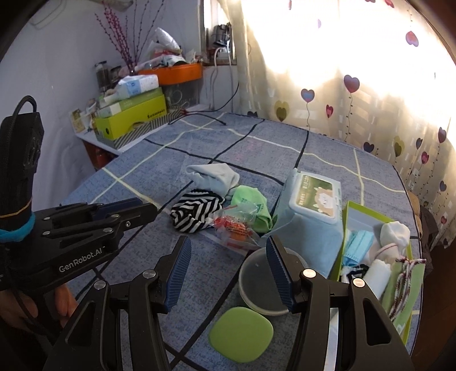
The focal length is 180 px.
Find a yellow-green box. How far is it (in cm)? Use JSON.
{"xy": [134, 118], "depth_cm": 53.2}
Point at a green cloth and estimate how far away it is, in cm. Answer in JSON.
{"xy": [251, 204], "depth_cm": 25.7}
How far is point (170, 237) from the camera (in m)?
0.24
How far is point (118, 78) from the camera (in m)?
0.72
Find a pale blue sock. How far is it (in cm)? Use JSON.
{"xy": [214, 175], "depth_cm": 27.1}
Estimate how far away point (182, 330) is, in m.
0.15
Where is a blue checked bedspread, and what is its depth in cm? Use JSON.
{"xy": [256, 148], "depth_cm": 42.2}
